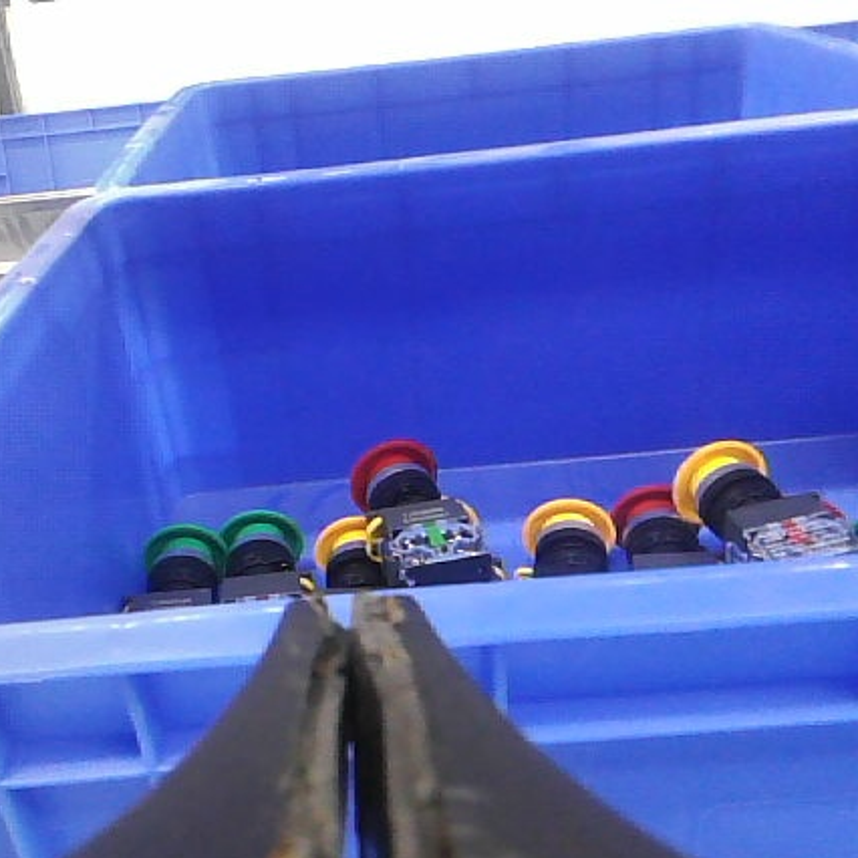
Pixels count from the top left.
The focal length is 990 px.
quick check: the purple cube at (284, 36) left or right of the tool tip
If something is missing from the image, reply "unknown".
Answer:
unknown
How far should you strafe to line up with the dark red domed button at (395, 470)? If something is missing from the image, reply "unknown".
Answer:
Right 2.4cm
